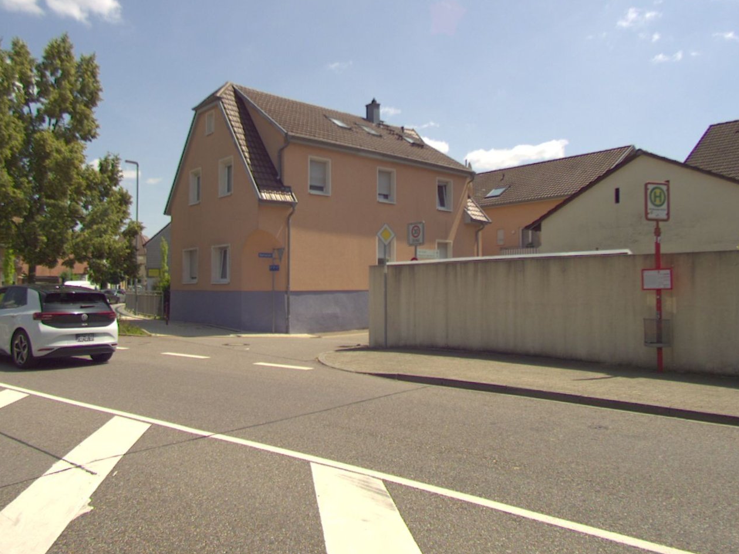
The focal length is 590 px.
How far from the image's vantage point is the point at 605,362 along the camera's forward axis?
10903 mm

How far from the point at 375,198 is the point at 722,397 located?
17.1m

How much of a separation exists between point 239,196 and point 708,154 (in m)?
24.1

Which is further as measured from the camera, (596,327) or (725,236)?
(725,236)

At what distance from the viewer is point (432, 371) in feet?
34.5

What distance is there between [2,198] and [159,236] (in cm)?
4783

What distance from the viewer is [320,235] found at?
22155mm

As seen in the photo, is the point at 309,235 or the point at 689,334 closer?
the point at 689,334

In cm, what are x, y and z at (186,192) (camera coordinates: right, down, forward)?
(-791, -355, 2456)

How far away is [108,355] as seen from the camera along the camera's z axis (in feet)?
32.9

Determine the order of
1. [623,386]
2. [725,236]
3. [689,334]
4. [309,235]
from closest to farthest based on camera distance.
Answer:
[623,386] < [689,334] < [725,236] < [309,235]

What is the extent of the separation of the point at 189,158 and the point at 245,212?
542cm

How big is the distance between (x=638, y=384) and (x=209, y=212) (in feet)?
58.0

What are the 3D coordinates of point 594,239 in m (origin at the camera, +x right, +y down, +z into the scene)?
(7.27, -1.21, 19.92)

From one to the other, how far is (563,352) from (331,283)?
12.2 m

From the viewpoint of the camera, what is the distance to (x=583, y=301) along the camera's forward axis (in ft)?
36.7

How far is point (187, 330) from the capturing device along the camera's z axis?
21.8 metres

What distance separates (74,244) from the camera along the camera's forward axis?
20.2 m

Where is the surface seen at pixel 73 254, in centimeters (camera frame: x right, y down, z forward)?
(-1082, -81, 2044)

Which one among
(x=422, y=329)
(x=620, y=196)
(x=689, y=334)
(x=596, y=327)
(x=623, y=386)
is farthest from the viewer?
(x=620, y=196)

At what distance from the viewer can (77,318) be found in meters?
9.65

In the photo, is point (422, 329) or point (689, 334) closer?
point (689, 334)

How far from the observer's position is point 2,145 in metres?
19.0
